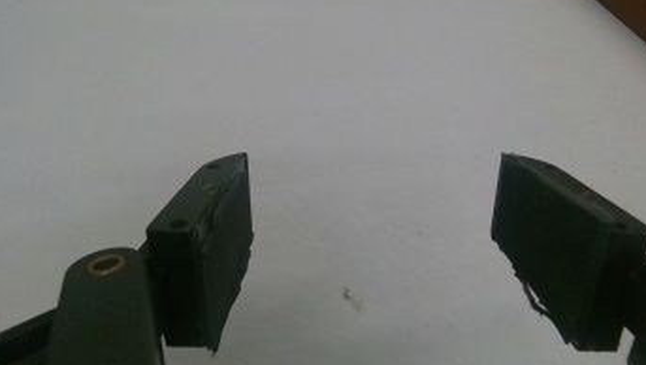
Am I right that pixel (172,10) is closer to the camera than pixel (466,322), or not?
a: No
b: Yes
a
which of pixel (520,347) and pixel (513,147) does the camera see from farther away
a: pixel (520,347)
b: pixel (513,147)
b
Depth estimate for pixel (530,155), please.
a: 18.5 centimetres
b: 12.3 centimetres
a
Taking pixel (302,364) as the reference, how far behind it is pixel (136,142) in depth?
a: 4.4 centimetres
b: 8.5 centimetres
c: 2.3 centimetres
a
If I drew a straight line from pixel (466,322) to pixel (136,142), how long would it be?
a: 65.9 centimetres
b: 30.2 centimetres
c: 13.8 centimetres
c
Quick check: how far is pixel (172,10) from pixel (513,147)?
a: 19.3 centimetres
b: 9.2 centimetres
a
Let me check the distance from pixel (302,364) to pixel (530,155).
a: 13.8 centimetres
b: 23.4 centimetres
a
